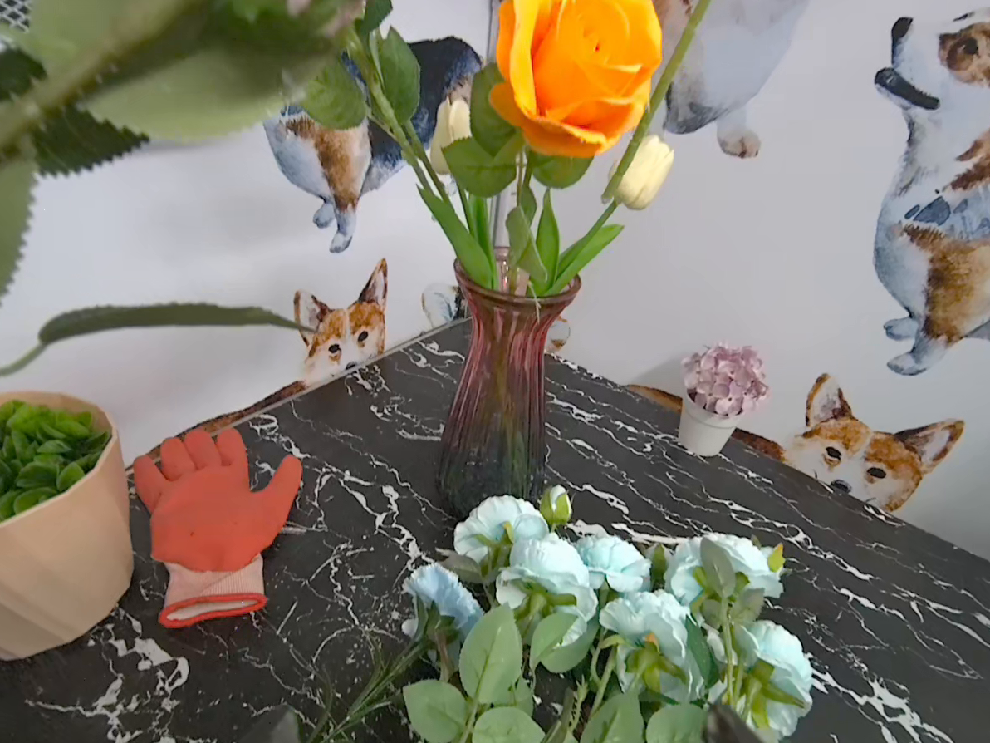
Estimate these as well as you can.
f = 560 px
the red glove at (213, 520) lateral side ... Left.
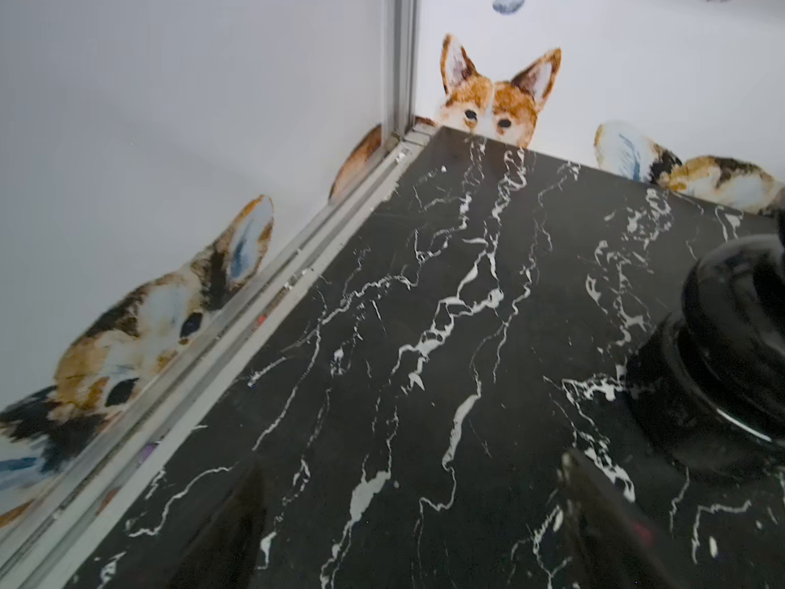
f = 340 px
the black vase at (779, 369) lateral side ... Right.
